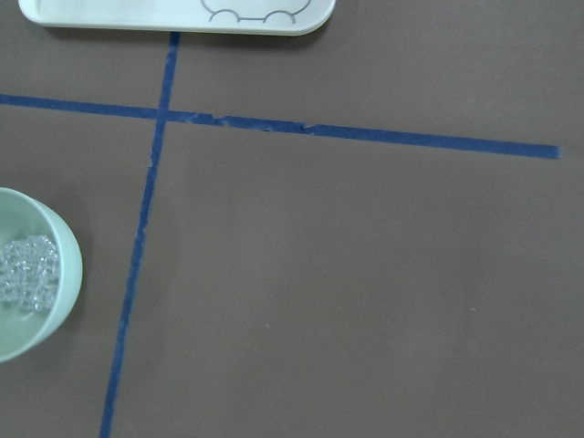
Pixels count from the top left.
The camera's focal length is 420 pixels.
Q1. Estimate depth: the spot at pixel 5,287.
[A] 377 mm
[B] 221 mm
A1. A

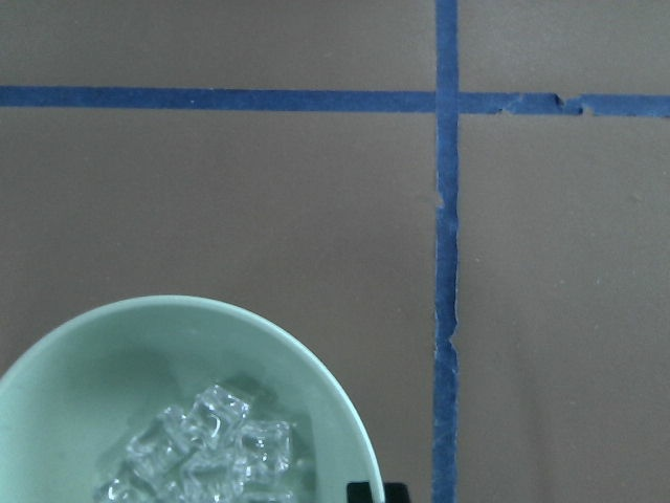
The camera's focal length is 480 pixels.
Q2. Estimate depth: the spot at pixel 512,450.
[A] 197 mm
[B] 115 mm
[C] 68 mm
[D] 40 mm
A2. A

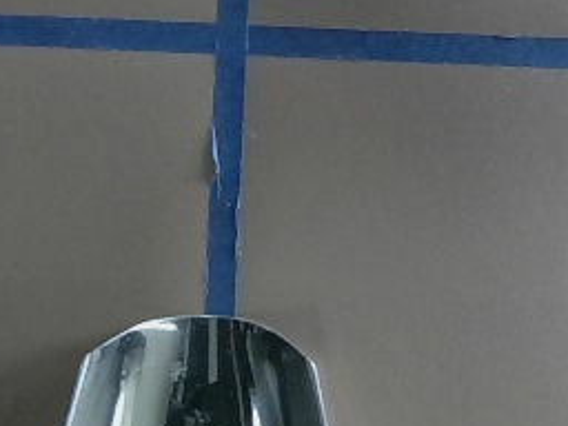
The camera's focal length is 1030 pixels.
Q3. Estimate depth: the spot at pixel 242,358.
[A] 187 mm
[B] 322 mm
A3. B

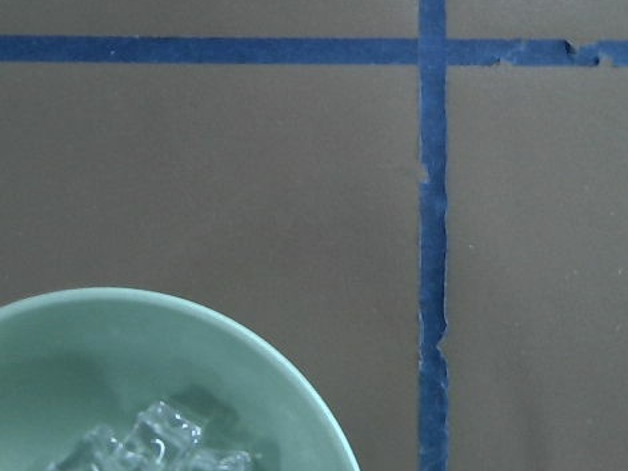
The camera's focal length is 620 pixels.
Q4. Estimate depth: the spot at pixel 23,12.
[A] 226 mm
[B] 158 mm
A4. A

